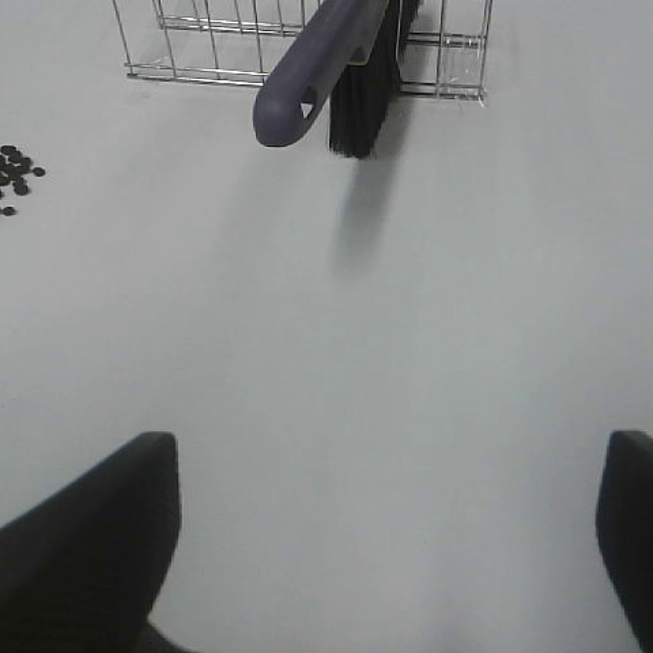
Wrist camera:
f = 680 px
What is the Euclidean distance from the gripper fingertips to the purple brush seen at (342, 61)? 13.0 in.
